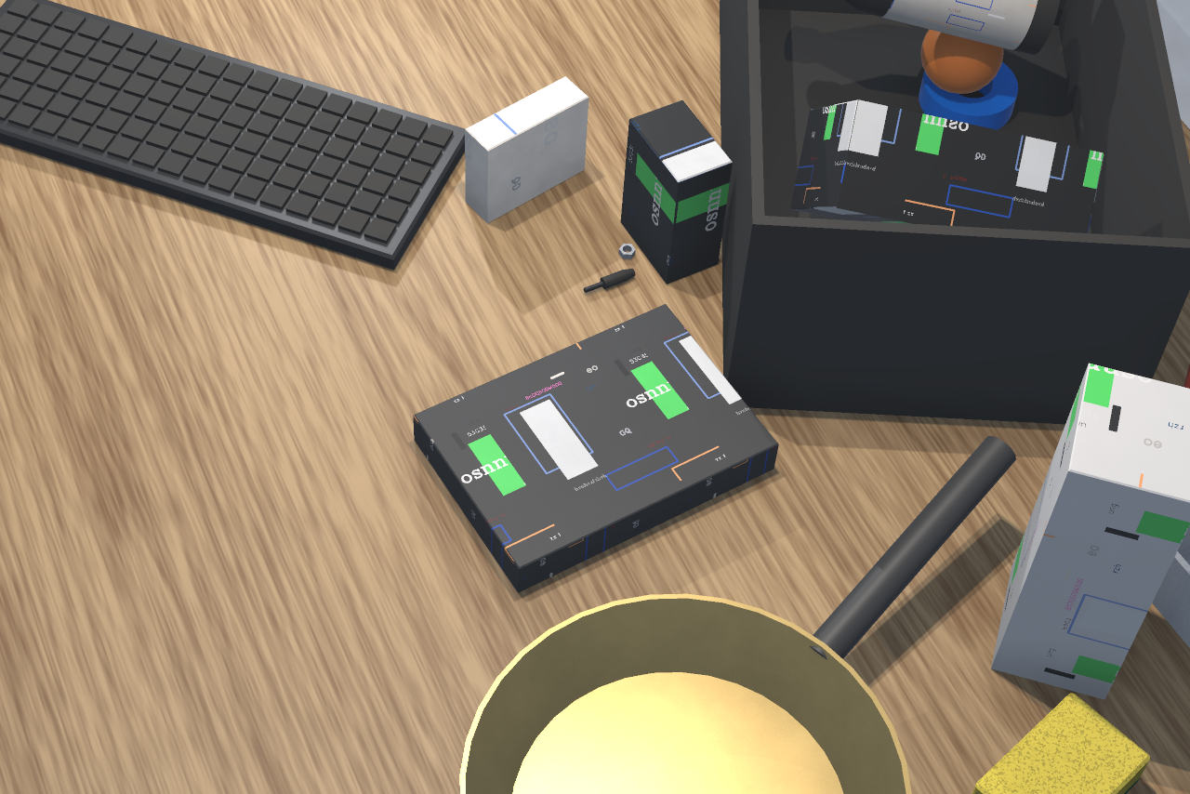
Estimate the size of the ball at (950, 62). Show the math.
True span: about 5.2 cm
Edges: (922, 56), (996, 74)
Span in the image = sqrt((996 - 922)^2 + (74 - 56)^2) = 76 px
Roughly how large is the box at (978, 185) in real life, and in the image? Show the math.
True span: about 18.3 cm
Edges: (802, 150), (1092, 208)
Span in the image = sqrt((1092 - 802)^2 + (208 - 150)^2) = 296 px
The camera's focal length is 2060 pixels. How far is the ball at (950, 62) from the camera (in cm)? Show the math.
Distance from the camera = focal length * true span / span in the image = 2060 * 5.2 / 76 = 140.9 cm
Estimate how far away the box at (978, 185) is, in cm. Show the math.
Distance from the camera = focal length * true span / span in the image = 2060 * 18.3 / 296 = 127.4 cm
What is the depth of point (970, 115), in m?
1.44
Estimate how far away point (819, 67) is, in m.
1.49
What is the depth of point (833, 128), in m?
1.25
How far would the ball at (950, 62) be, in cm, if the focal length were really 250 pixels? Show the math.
Distance from the camera = focal length * true span / span in the image = 250 * 5.2 / 76 = 17.1 cm
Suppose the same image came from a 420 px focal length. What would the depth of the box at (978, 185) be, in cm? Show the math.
Distance from the camera = focal length * true span / span in the image = 420 * 18.3 / 296 = 26.0 cm
